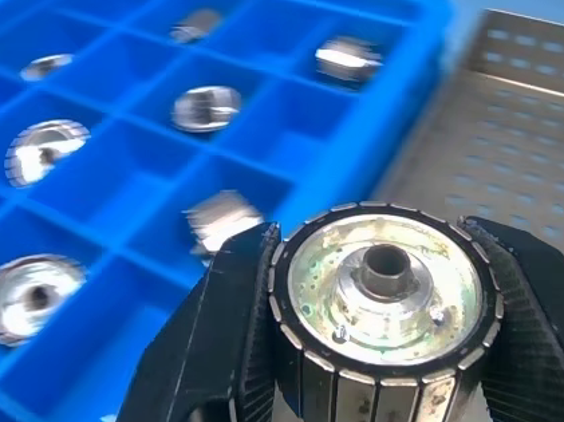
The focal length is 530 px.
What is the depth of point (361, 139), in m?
0.23
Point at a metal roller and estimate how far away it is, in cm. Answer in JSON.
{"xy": [386, 303], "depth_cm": 7.4}
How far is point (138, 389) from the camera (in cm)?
5.9
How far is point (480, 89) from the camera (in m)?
0.31
